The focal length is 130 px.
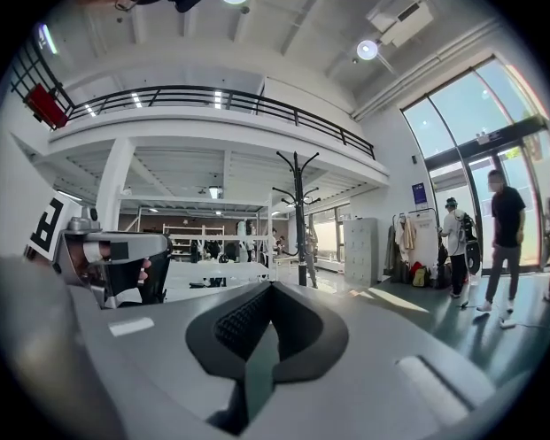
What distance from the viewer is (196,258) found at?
493.3 cm

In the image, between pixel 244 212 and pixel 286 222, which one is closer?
pixel 244 212

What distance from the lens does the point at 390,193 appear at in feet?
8.796

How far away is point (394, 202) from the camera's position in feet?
8.503

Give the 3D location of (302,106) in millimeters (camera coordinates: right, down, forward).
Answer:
(624, -2583, 2462)

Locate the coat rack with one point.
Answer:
(298,225)

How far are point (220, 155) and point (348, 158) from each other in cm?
234.8

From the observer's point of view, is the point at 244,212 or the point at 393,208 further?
the point at 393,208

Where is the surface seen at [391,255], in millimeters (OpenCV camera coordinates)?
(2620, 813, 2415)

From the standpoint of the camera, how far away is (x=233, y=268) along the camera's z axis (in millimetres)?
1600

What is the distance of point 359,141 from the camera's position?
9.302ft

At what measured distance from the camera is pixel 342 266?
4.042 m

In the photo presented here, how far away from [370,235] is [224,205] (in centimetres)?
325.3

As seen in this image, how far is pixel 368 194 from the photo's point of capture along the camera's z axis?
10.605 ft

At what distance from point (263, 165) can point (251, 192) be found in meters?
1.527

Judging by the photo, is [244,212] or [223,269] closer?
[223,269]

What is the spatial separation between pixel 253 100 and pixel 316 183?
239.9 cm

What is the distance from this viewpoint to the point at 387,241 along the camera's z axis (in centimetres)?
273.6
